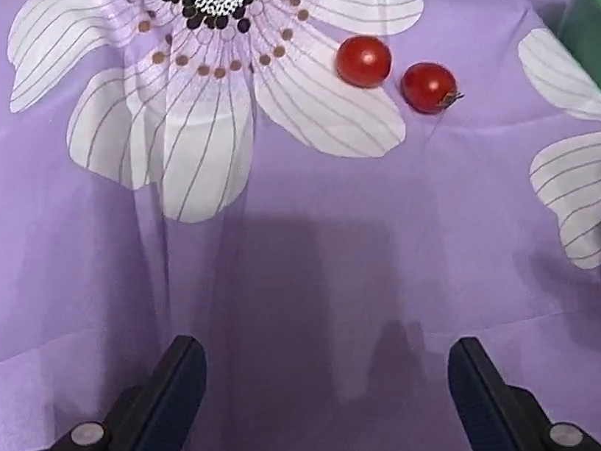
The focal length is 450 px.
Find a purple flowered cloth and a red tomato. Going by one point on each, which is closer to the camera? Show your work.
Purple flowered cloth: pixel (63, 129), depth ≈ 14.6 cm
Red tomato: pixel (361, 59), depth ≈ 21.9 cm
Depths: 14.6 < 21.9
Answer: purple flowered cloth
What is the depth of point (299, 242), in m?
0.175
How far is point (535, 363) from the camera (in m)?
0.167
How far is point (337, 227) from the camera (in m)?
0.183
